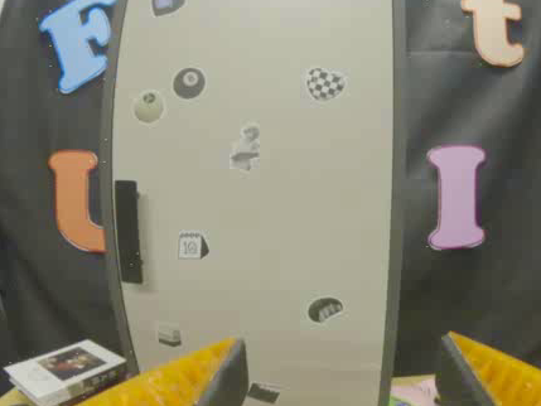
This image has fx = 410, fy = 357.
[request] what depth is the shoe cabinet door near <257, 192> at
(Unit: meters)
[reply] 0.505 m.
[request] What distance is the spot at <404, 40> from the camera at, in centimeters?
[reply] 45.7 cm.
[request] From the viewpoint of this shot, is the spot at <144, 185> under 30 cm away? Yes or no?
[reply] No.
